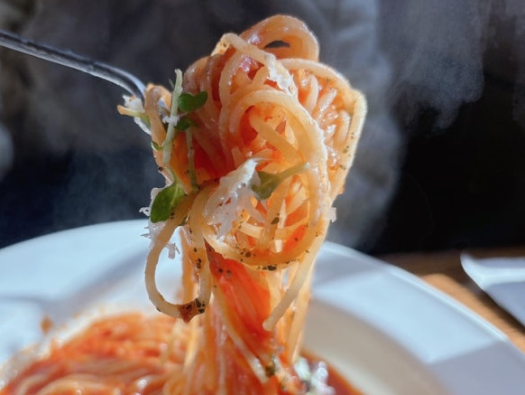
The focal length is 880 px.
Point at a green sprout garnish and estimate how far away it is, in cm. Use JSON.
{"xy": [275, 180], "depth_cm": 22.0}
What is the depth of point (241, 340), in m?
0.274
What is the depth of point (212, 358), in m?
0.288
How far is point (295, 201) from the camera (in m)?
0.240
